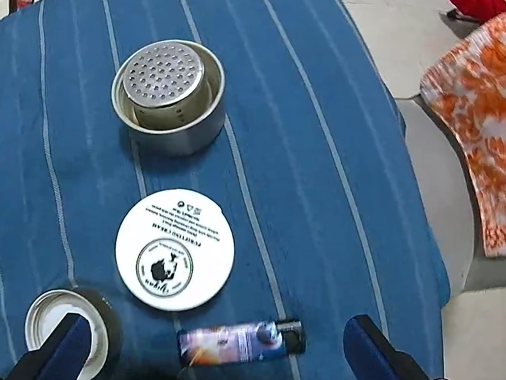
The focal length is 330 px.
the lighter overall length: 8.2cm
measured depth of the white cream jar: 18.1cm
